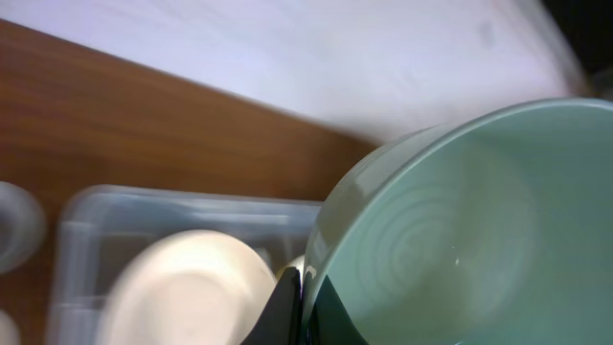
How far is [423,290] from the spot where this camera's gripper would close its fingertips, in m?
0.071

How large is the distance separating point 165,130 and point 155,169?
6.0cm

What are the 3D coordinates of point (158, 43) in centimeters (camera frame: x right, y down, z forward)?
(-20.3, -17.6, 42.0)

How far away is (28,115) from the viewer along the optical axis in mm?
343

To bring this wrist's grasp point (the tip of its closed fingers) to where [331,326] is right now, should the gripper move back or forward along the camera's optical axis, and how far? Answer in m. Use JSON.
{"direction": "back", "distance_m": 0.035}

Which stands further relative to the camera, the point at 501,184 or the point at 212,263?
the point at 212,263

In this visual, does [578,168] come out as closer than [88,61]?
Yes

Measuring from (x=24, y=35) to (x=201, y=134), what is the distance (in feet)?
0.751

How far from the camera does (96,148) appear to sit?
14.74 inches

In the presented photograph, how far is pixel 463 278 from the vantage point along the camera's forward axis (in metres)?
0.139

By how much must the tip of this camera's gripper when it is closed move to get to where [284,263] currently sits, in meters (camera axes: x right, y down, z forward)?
(-0.035, 0.108, 0.397)

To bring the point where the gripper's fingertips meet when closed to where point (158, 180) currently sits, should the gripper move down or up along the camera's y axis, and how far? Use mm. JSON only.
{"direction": "up", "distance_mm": 24}

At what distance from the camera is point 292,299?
0.237ft

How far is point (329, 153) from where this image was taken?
643 millimetres

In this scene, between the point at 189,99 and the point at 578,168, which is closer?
the point at 578,168

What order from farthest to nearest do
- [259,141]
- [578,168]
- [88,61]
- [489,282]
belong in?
[259,141], [88,61], [489,282], [578,168]

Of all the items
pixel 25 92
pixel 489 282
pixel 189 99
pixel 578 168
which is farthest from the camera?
pixel 189 99

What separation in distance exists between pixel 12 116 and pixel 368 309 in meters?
0.418

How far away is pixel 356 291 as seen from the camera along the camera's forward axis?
12.7cm

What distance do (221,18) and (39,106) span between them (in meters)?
0.235

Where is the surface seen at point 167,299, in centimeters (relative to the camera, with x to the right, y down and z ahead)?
(-15.8, 14.2, 34.7)

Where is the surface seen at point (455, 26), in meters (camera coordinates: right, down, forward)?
(0.218, -0.218, 0.457)

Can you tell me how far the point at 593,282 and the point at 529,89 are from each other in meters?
0.673

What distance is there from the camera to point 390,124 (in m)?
0.725

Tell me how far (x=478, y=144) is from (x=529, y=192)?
0.034 metres

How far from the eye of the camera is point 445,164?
0.121 m

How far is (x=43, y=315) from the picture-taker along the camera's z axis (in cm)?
30.0
